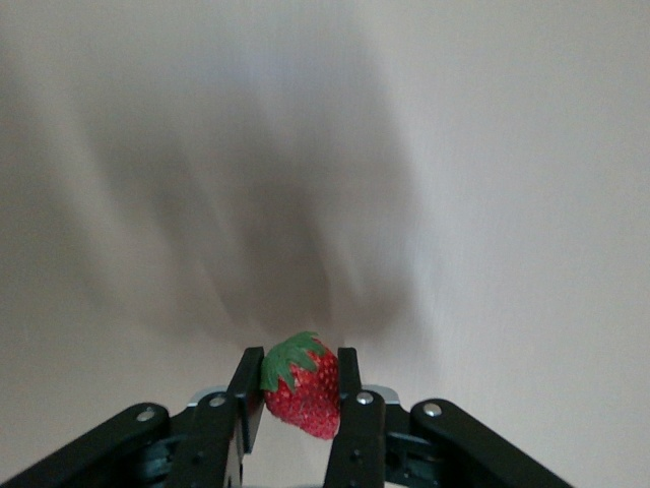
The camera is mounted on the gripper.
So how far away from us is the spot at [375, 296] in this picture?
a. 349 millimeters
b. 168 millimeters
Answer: b
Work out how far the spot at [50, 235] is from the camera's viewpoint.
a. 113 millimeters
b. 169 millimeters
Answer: b
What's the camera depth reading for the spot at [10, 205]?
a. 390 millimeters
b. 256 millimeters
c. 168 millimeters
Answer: c
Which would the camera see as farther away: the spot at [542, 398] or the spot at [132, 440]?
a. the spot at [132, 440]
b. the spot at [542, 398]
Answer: b
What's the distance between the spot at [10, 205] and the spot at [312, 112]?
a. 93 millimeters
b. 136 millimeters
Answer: b
